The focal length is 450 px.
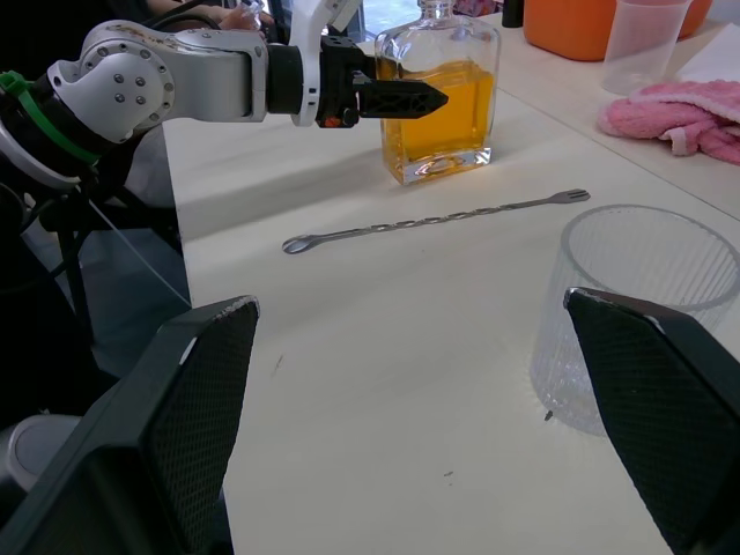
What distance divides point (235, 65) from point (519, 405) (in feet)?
0.93

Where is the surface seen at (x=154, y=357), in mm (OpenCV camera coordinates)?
(-33, 13, 68)

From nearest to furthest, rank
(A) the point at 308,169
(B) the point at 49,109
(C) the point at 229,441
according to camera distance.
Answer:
(C) the point at 229,441 < (B) the point at 49,109 < (A) the point at 308,169

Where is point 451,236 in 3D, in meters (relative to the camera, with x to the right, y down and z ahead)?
(0.063, -0.029, 0.357)

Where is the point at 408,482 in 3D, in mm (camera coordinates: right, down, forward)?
(18, 101, 219)

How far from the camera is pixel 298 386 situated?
263 millimetres

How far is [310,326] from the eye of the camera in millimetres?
297

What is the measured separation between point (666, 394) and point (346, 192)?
36.4cm

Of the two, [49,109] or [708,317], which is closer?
[708,317]

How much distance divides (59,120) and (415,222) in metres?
0.26

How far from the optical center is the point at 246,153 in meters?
0.48

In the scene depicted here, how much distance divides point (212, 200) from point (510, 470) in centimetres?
33.5

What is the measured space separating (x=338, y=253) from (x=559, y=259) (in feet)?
0.61

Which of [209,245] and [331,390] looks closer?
[331,390]

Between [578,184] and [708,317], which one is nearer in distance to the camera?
[708,317]

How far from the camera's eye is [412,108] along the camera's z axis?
359 millimetres

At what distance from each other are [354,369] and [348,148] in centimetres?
28.0

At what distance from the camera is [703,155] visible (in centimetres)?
40.6

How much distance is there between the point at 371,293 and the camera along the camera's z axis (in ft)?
1.04

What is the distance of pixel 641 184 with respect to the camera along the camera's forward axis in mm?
385

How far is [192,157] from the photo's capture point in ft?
1.58

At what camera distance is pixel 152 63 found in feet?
0.93

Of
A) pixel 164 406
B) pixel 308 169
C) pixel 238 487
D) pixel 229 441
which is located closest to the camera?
pixel 164 406
